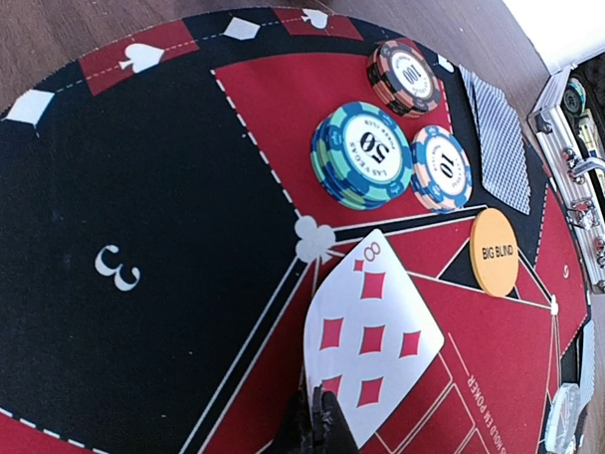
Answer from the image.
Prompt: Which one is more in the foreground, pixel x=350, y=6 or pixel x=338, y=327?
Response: Pixel x=338, y=327.

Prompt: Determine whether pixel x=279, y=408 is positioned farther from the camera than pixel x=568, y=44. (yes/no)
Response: No.

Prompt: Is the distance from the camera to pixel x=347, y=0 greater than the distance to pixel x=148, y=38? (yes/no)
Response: Yes.

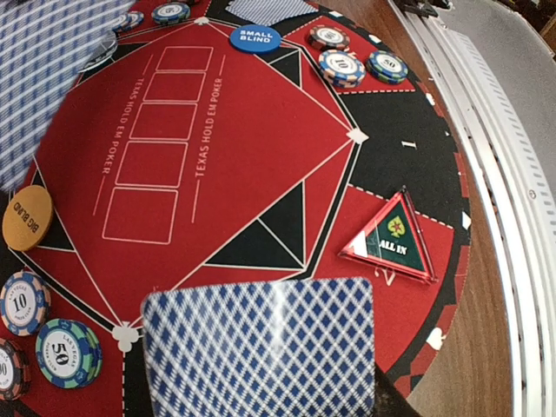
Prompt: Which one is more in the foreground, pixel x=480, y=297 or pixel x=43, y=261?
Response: Pixel x=43, y=261.

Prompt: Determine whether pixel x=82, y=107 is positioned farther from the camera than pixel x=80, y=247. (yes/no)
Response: Yes.

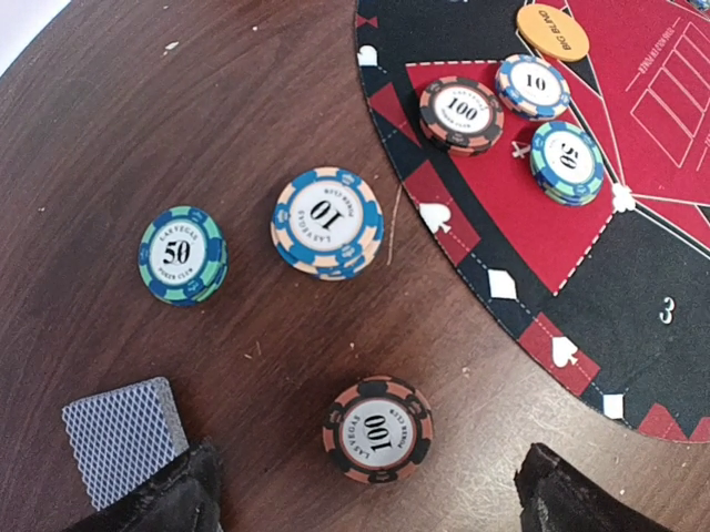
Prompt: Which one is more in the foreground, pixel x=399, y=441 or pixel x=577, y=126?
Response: Pixel x=399, y=441.

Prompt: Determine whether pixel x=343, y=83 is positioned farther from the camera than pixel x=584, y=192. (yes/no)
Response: Yes.

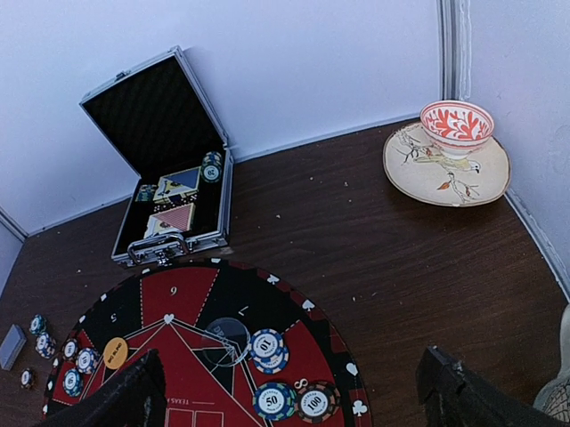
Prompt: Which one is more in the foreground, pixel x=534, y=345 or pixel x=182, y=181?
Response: Pixel x=534, y=345.

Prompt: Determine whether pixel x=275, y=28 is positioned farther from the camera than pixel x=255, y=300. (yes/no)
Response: Yes.

